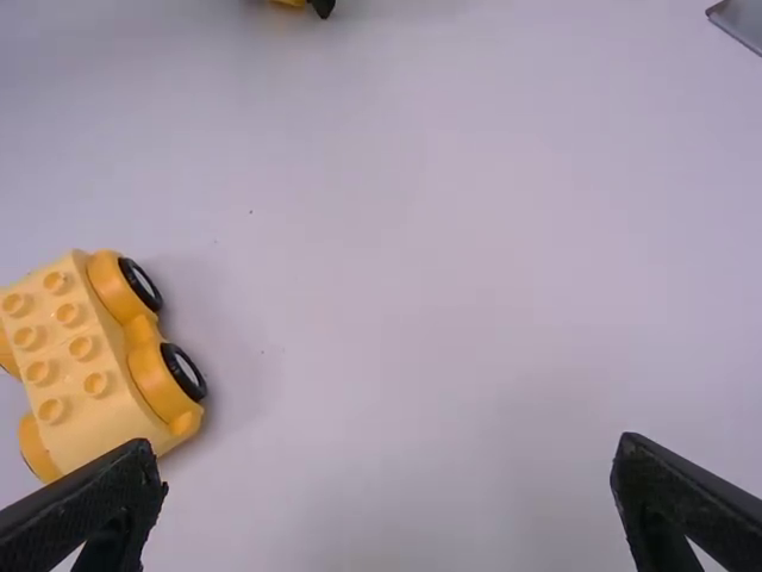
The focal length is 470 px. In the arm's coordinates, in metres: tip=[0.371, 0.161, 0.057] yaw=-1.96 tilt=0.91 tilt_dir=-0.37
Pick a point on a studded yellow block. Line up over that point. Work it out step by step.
Studded yellow block: at (80, 340)
Where the gripper would land: (395, 490)
Gap right in the picture ≈ -0.113 m
Gap up in the picture ≈ 0.049 m
Picture right, in the arm's axes = (cos(yaw), sin(yaw)) = (cos(-1.96), sin(-1.96)) = (-0.379, -0.925)
Picture up, in the arm's axes = (-sin(yaw), cos(yaw)) = (0.925, -0.379)
Move = gap right × picture right + gap up × picture up = -0.113 × (-0.379, -0.925) + 0.049 × (0.925, -0.379) = (0.088, 0.086) m
Goal = tip + move = (0.371, 0.161) + (0.088, 0.086) = (0.459, 0.247) m
Distance to move = √(0.088² + 0.086²) = 0.123 m
Lined up before moving (within 0.02 m)? 0.123 ≥ 0.02, so no
